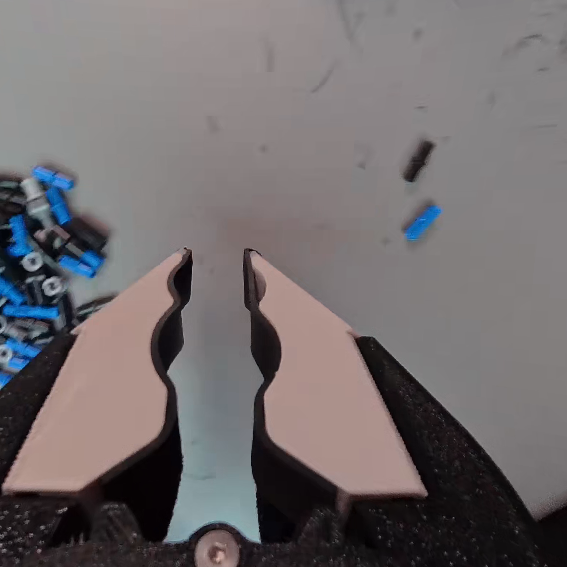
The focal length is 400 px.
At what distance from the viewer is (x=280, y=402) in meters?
0.078

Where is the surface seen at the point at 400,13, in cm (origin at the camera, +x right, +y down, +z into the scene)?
(4.3, -10.5, 17.0)

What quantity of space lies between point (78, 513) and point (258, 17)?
0.178 metres

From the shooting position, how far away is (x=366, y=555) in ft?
0.176

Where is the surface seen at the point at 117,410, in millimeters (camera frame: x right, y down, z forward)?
(-32, 24, 71)

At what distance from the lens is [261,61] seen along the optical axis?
165 millimetres

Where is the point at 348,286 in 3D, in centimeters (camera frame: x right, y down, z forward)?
(2.6, 0.2, 17.8)

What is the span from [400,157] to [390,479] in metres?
0.139

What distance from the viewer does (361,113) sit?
0.563 ft

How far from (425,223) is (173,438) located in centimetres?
13.9

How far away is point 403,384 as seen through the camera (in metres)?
0.087

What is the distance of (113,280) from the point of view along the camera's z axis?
16.7 cm

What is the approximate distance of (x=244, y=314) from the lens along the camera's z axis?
0.571 feet

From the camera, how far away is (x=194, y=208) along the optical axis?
16.8 centimetres

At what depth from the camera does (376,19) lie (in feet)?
0.554
